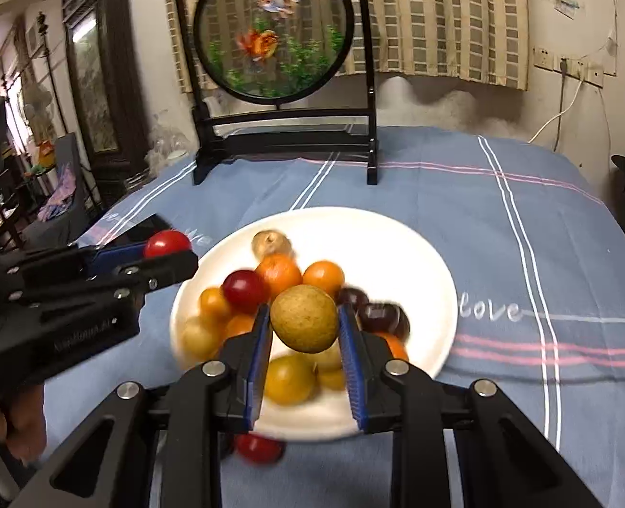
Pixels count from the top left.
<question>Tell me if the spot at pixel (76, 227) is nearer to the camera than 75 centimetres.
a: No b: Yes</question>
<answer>a: No</answer>
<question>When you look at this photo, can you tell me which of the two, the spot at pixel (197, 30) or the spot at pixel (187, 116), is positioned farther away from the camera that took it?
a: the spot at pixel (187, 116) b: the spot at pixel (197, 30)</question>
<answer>a: the spot at pixel (187, 116)</answer>
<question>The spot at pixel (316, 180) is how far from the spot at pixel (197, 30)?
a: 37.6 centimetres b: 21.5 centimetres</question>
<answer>a: 37.6 centimetres</answer>
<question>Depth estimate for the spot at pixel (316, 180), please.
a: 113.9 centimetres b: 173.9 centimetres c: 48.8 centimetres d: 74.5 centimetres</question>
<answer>c: 48.8 centimetres</answer>
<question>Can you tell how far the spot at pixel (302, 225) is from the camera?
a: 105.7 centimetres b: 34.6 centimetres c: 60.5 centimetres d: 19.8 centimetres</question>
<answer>b: 34.6 centimetres</answer>
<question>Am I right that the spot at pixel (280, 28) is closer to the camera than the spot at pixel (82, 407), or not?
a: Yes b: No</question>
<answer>b: No</answer>
